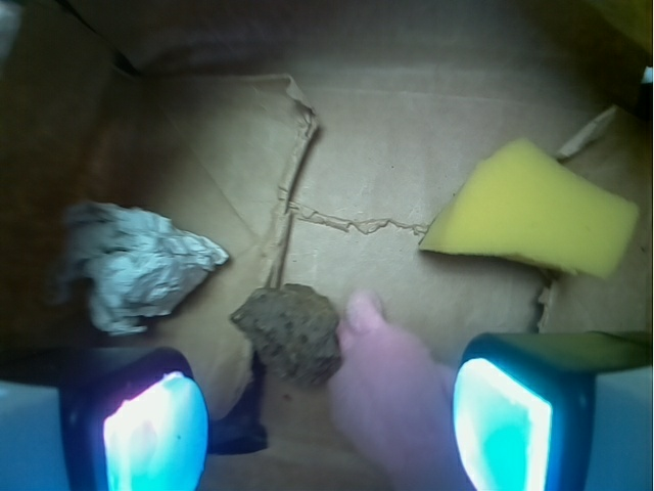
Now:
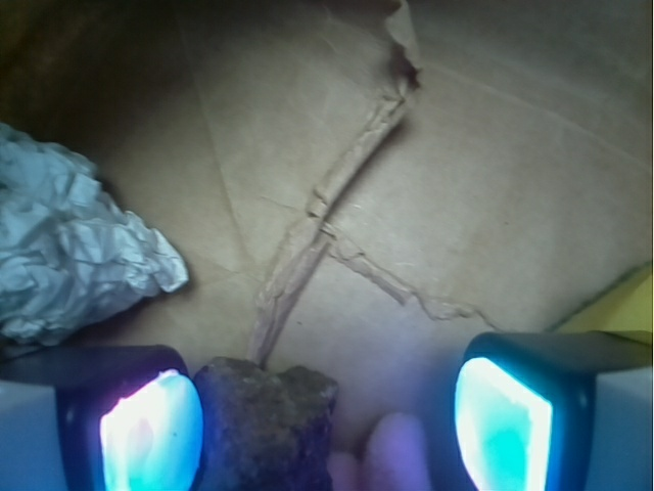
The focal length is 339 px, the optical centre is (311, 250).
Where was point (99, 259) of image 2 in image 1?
[182, 253]
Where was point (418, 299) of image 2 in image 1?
[354, 226]
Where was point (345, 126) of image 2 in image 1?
[284, 144]
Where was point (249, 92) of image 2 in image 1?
[225, 144]
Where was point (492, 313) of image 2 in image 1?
[398, 219]
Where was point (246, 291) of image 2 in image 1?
[260, 254]
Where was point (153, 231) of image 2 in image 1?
[202, 237]
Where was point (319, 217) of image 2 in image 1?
[285, 199]
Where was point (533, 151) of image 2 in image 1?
[397, 119]
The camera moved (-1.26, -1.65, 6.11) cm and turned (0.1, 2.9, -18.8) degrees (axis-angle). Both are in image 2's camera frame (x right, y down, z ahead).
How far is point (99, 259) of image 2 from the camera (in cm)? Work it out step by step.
Match in image 1: (182, 253)
Lens distortion: too large to triangulate
Depth ≈ 6.0 cm
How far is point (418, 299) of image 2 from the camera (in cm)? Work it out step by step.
Match in image 1: (354, 226)
Lens distortion: small
Without the rotation = (354, 226) rotated by (-0.1, -2.9, 18.8) degrees = (342, 239)
Disparity in x = 342 - 418 = -76 px
Pixels from centre = 342 - 311 = 31 px
Depth = (focal length · move right - pixels from centre · move ahead) / disparity = (339 · (-1.26) - 31 · 6.11) / (-76) = (-427.14 - 189.41) / (-76) = -616.55 / (-76) = 8.1 cm
